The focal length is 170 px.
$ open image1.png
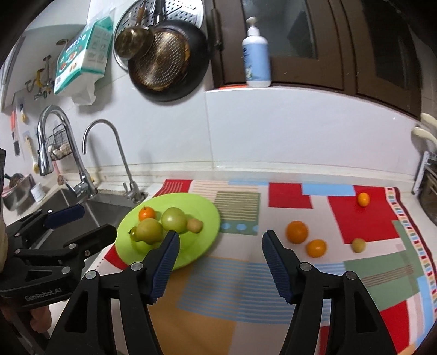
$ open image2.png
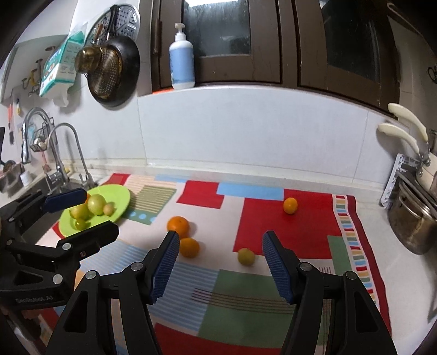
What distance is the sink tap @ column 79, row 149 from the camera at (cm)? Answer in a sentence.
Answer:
The depth is 39.1 cm.
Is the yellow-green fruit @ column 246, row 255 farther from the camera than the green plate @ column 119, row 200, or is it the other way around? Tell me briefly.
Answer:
Looks like the green plate.
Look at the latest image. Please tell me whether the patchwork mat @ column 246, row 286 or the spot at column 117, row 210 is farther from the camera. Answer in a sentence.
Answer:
The spot at column 117, row 210 is deeper.
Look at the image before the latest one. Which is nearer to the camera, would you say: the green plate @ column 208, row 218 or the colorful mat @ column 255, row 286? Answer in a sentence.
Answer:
The nearer one is the colorful mat.
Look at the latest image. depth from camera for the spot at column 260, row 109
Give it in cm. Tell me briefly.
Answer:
About 32.8 cm from the camera.
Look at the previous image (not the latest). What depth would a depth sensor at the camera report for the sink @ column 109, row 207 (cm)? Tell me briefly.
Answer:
Close to 45.2 cm.
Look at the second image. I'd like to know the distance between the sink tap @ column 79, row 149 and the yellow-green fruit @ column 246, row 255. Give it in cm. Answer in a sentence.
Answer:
It's about 56.4 cm.
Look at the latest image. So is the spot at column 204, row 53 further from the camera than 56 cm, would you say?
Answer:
No.
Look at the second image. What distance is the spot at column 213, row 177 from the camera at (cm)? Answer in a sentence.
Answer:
I'd estimate 42.3 cm.
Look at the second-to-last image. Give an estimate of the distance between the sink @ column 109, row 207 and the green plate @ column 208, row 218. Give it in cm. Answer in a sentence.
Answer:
It's about 35.9 cm.
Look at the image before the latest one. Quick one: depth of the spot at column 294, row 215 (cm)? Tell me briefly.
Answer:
Close to 32.4 cm.
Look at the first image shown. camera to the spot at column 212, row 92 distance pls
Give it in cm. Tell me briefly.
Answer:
34.7 cm, roughly.
